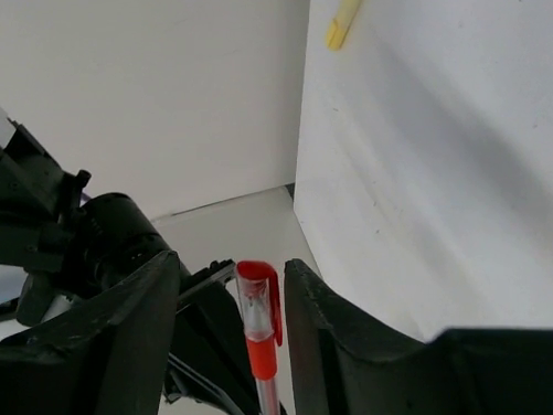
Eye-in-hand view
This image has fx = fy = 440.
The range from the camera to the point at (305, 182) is 82.0 cm.
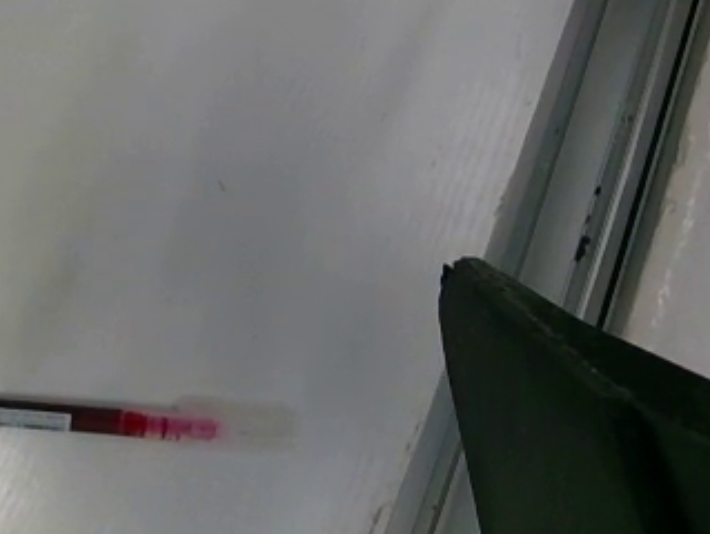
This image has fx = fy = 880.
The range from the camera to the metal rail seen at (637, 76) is 40.4 cm.
